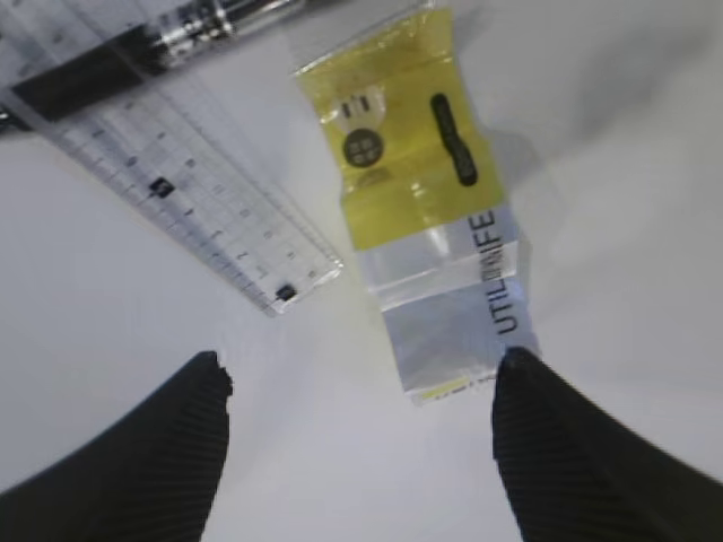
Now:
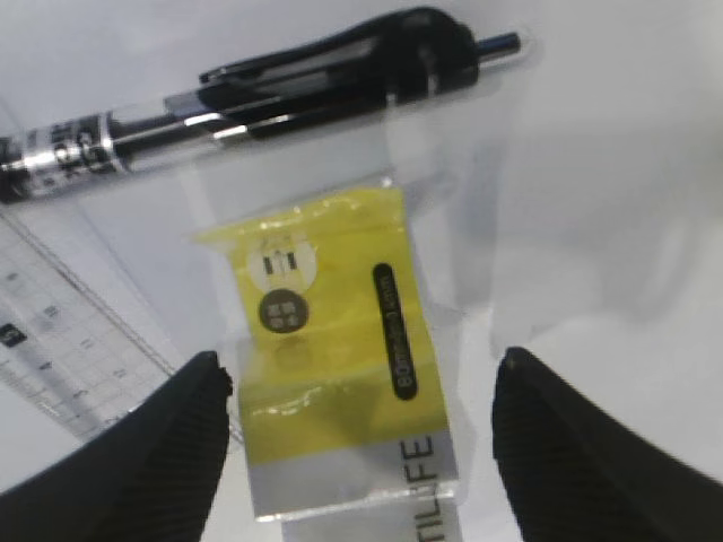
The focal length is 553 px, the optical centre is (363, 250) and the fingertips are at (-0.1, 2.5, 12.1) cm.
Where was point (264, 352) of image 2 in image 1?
[351, 181]
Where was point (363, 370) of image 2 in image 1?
[433, 171]
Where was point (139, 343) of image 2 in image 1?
[256, 185]
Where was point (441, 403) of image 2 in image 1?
[497, 184]
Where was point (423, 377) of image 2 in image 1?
[481, 168]
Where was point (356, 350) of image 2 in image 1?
[425, 161]
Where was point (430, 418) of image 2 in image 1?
[490, 197]
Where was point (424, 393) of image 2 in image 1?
[483, 179]
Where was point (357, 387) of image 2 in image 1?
[430, 185]
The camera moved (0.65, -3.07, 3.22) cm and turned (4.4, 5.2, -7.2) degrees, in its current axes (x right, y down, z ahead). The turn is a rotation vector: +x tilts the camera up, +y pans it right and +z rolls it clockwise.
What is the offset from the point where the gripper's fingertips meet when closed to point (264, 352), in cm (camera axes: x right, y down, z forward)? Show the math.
Match in image 1: (351, 181)
Lens distortion: small
Without the rotation = (351, 181) rotated by (-4.4, -5.2, 7.2) degrees = (307, 219)
Parallax in y = 219 - 352 = -133 px
Pixels from centre = 219 - 250 = -31 px
Depth = (focal length × move down - pixels from centre × move ahead) / parallax = (553 × (-3.07) - (-31) × 3.22) / (-133) = (-1697.71 - (-99.82)) / (-133) = -1597.89 / (-133) = 12.0 cm
Right of the camera = (x - centre x) × depth / focal length = (264 - 363) × 12.0 / 553 = -2.1 cm
Down from the camera = (y - centre y) × depth / focal length = (352 - 250) × 12.0 / 553 = 2.2 cm
From the fingertips = (right, down, depth) - fingertips = (-2.1, 2.2, 12.0) - (-0.1, 2.5, 12.1) = (-2.0, -0.3, -0.1) cm
Would the fingertips close on that exact spot? maybe
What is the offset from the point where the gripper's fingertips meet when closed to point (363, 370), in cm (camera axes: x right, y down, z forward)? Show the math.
Match in image 1: (433, 171)
Lens distortion: small
Without the rotation = (433, 171) rotated by (-4.4, -5.2, 7.2) degrees = (389, 220)
Parallax in y = 220 - 370 = -150 px
Pixels from centre = 220 - 250 = -30 px
Depth = (focal length × move down - pixels from centre × move ahead) / parallax = (553 × (-3.07) - (-30) × 3.22) / (-150) = (-1697.71 - (-96.6)) / (-150) = -1601.11 / (-150) = 10.7 cm
Right of the camera = (x - centre x) × depth / focal length = (363 - 363) × 10.7 / 553 = 0.0 cm
Down from the camera = (y - centre y) × depth / focal length = (370 - 250) × 10.7 / 553 = 2.3 cm
From the fingertips = (right, down, depth) - fingertips = (0.0, 2.3, 10.7) - (-0.1, 2.5, 12.1) = (0.1, -0.2, -1.4) cm
Would the fingertips close on that exact spot? yes
